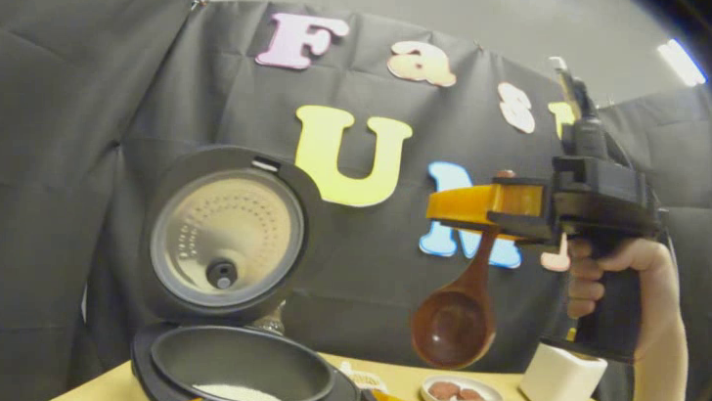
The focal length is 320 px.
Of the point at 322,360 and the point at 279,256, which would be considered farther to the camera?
the point at 279,256

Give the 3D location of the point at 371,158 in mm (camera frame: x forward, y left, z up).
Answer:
(977, -51, 149)

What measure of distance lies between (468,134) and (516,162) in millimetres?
223

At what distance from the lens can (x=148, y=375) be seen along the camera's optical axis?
18.9 centimetres

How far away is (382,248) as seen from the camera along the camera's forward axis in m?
0.925

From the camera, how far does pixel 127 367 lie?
36.6 cm

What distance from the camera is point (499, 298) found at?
3.170ft

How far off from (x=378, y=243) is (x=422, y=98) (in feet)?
1.983

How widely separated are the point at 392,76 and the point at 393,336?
100.2cm

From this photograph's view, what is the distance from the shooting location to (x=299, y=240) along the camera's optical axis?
45.4 cm

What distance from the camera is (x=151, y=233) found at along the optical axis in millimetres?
299

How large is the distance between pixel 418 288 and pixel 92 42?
4.299ft

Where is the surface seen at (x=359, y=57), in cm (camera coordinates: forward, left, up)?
(107.4, -4.4, 61.6)

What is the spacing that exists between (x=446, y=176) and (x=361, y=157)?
28.8 cm

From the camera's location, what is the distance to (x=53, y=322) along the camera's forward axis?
16.74 inches

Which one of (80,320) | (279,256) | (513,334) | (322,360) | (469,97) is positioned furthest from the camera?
(469,97)

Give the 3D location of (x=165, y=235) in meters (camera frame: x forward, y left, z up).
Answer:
(0.317, 0.223, -0.041)

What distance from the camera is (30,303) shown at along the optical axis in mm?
373

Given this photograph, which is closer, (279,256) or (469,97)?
(279,256)

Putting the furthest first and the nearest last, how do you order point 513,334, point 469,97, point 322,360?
point 469,97 > point 513,334 > point 322,360

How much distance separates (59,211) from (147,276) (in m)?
0.507

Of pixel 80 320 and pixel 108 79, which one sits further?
pixel 108 79

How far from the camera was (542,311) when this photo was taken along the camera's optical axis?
0.990m
